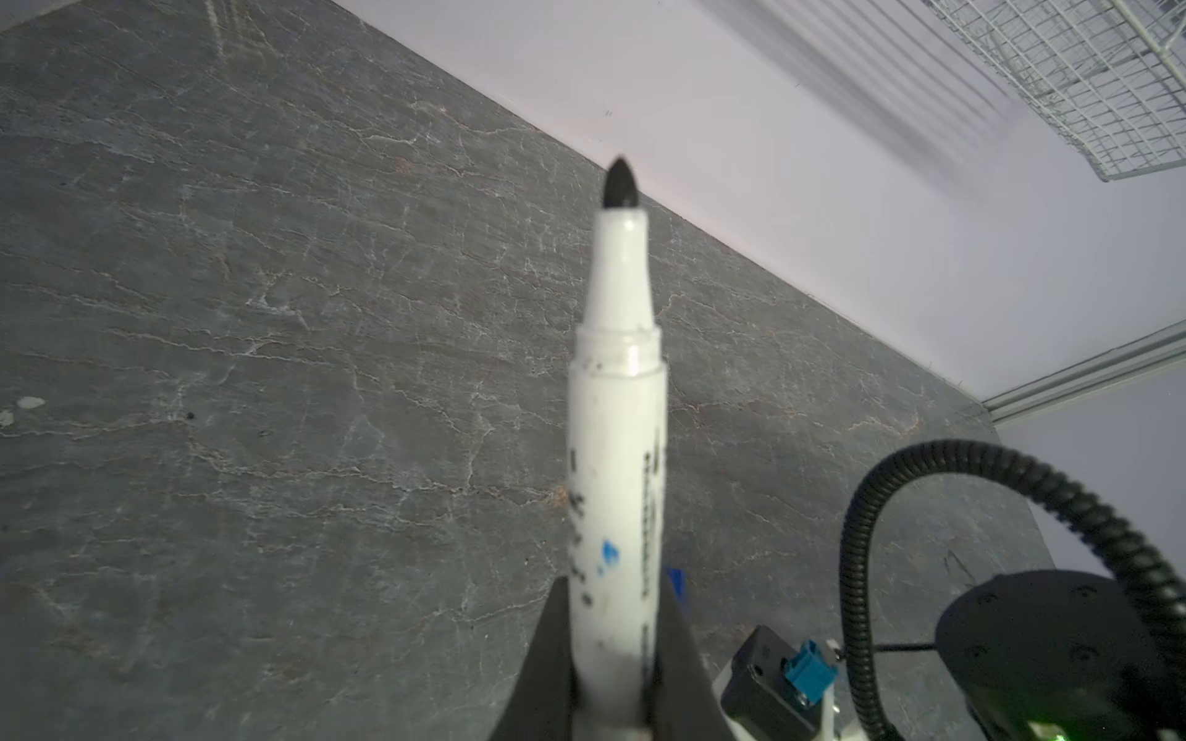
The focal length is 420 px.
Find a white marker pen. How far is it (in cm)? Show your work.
Location: (615, 368)
Edge pixels: (567, 441), (665, 443)
Size in the image = √((665 - 567)² + (443 - 441)²) = 98 px
Actual size ≈ 1.3 cm
Depth = focal length × actual size / size in the image = 420 × 1.3 / 98 = 5.6 cm
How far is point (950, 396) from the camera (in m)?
0.631
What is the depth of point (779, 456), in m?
0.394
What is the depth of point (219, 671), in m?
0.175
